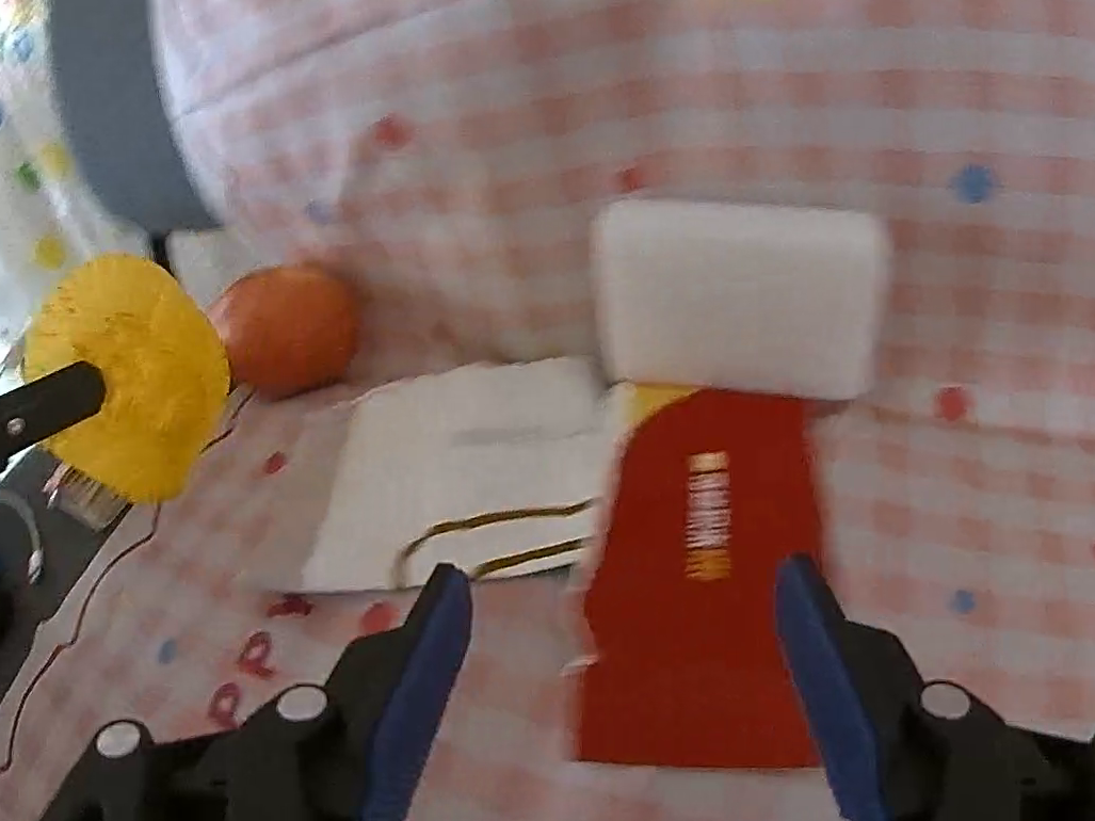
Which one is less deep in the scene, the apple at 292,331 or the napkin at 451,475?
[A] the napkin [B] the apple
A

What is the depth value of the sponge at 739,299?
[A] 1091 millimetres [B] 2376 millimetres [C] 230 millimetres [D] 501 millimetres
C

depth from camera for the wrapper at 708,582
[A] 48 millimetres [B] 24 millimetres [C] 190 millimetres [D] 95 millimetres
C

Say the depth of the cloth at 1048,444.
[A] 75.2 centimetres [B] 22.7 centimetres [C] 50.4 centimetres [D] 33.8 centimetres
B

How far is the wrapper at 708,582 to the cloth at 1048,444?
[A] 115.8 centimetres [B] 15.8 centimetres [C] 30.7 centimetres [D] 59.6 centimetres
B

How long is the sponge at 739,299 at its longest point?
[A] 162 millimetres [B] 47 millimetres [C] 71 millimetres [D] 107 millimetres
D

